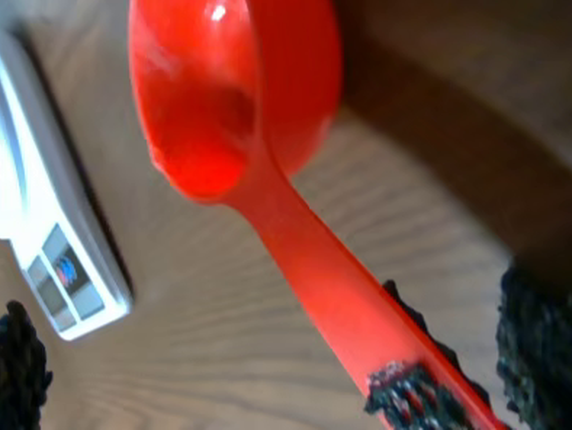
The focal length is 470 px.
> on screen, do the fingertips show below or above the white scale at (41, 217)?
below
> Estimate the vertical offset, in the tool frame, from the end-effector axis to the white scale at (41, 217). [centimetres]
down: 7.4 cm
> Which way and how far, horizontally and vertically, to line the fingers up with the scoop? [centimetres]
left: 0.7 cm, up: 5.3 cm
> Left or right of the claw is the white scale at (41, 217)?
left
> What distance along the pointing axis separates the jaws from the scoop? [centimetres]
4.9 cm
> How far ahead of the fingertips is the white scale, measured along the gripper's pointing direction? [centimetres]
17.1 cm
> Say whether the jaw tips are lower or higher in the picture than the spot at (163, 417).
higher
